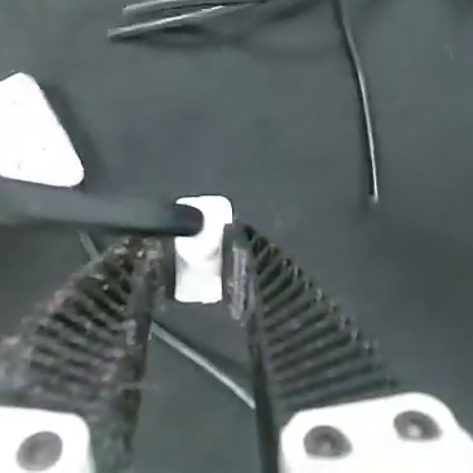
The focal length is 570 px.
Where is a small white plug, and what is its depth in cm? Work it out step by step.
Location: (201, 269)
Opposite edges: (199, 303), (206, 196)
Span in pixels = sqrt((206 - 199)**2 + (303 - 196)**2) = 107 px
Physical span ~ 2.5 cm
Distance = focal length * physical span / span in pixels = 570 * 2.5 / 107 = 13.3 cm
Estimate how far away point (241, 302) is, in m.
0.120
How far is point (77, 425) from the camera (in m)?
0.074
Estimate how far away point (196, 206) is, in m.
0.135
